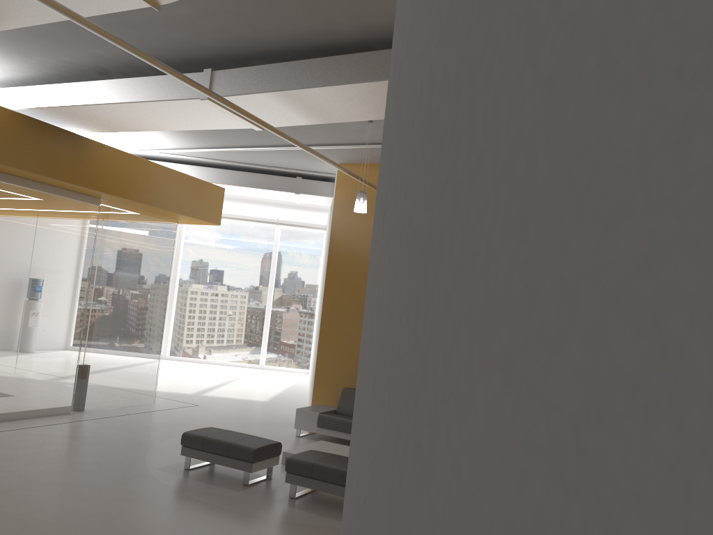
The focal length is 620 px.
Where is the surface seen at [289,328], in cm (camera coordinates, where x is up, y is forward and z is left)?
(-183, 1850, 201)

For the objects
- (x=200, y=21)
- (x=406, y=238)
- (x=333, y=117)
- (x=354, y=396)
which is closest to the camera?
(x=406, y=238)

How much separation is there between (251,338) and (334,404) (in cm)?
860

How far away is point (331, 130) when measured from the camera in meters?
8.83

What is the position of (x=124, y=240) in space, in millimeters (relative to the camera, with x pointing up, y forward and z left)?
(434, 9988, 3756)

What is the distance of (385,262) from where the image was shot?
197 centimetres

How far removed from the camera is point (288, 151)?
405 inches

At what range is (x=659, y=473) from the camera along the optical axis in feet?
1.25

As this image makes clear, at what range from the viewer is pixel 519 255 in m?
0.68

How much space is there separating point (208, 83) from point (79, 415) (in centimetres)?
560

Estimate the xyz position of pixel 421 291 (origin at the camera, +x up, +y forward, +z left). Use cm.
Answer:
(-5, 127, -13)

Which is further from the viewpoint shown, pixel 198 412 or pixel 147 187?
pixel 198 412

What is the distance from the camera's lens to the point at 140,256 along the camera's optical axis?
10.3 m

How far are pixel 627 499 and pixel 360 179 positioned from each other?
8.16m

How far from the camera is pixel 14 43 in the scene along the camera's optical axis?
682 centimetres

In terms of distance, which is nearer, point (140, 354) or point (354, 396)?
point (354, 396)

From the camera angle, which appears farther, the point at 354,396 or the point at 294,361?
the point at 294,361

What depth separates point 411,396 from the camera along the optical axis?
124cm

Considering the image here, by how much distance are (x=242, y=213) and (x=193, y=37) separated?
39.7 feet

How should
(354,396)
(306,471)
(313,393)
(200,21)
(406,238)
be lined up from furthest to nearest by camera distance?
(313,393) > (354,396) > (306,471) > (200,21) > (406,238)

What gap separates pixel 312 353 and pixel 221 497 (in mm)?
9141

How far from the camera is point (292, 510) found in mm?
5940

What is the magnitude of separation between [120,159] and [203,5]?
172 inches
